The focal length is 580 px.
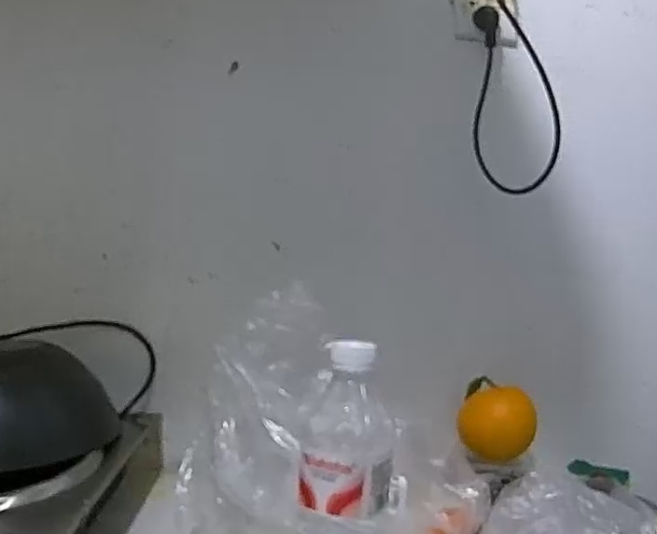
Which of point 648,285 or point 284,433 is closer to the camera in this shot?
point 284,433

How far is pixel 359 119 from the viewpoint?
725 mm

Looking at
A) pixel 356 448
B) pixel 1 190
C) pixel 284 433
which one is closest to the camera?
pixel 356 448

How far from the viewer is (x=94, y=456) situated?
1.661 ft

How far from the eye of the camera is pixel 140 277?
2.356ft

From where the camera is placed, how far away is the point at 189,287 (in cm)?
72.0

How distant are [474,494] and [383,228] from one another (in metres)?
0.358

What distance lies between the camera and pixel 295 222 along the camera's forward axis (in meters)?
0.723

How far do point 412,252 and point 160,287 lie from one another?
327 mm

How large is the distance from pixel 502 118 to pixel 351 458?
0.537 metres

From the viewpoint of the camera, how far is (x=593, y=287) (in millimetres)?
734

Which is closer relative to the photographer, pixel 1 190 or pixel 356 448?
pixel 356 448

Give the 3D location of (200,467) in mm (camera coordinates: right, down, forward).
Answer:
(-114, 176, 475)

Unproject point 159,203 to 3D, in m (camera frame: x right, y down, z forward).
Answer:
(-0.216, -0.088, 0.719)

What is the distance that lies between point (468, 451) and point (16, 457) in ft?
1.664

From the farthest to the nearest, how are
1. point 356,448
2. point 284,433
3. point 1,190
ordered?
point 1,190, point 284,433, point 356,448

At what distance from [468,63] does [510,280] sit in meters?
0.297

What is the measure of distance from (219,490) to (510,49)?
0.666 m

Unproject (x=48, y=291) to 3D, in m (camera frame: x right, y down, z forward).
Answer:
(-0.378, 0.022, 0.714)

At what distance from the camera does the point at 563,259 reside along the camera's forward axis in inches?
28.84

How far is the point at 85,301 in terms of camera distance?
0.715 m

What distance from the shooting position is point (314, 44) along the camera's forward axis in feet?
2.373

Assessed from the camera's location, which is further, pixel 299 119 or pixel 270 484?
pixel 299 119
